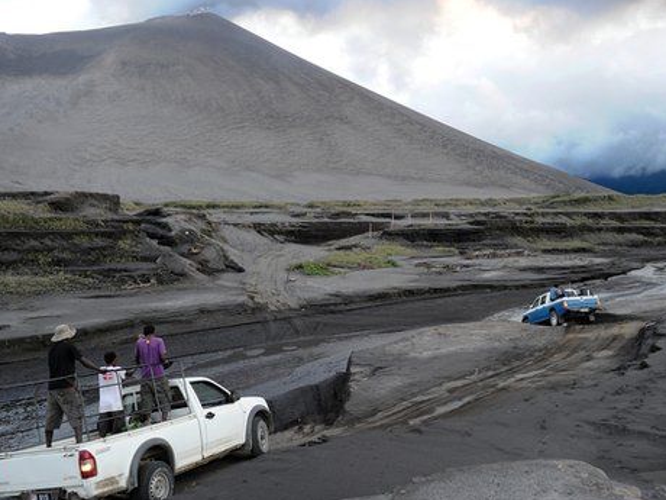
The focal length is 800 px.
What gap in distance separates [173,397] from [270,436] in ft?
12.3

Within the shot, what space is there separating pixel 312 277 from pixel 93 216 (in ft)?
38.1

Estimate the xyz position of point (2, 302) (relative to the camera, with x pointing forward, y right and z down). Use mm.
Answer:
(29241, -11813, 1865)

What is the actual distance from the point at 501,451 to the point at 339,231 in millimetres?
49941

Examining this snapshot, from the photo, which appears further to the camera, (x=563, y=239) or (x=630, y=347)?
(x=563, y=239)

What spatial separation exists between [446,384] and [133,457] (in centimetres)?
865

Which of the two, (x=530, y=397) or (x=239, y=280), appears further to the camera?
(x=239, y=280)

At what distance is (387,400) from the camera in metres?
15.9

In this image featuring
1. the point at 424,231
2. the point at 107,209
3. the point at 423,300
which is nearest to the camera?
the point at 423,300

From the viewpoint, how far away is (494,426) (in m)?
12.3

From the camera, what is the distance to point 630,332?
2243cm

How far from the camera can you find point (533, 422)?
1239 centimetres

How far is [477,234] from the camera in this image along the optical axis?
57.8m

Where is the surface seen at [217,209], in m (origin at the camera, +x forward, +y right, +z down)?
(70.31, -10.00, -3.53)

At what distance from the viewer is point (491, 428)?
40.1 ft

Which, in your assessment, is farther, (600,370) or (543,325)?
(543,325)

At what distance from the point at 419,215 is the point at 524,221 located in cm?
1133

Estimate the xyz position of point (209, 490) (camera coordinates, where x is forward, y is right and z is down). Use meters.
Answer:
(9.81, -1.50, 2.92)

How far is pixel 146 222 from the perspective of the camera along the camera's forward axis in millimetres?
44785

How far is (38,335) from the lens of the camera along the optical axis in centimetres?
2566

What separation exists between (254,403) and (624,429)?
18.7 ft

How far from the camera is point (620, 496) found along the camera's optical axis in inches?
292

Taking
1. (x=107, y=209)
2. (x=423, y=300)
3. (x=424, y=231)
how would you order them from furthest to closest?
(x=424, y=231)
(x=107, y=209)
(x=423, y=300)
